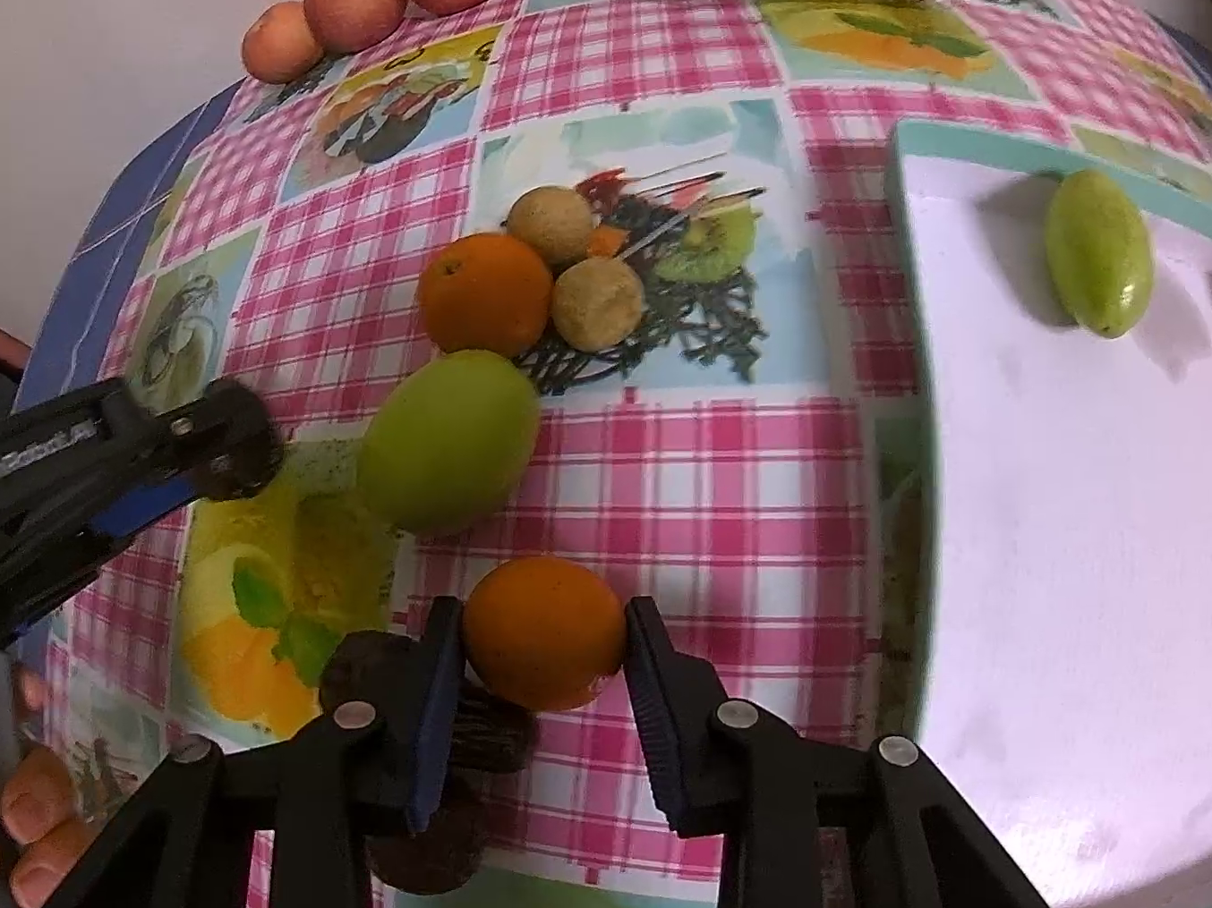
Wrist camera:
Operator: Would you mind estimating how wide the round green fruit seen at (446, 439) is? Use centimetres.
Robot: Approx. 3.9 cm
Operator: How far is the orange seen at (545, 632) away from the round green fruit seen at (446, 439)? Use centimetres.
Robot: Approx. 4.9 cm
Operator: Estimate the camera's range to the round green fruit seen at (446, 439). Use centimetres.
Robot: Approx. 12.3 cm
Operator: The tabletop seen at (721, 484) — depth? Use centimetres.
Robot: Approx. 13.1 cm
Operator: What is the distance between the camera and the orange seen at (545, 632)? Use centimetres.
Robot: Approx. 10.2 cm
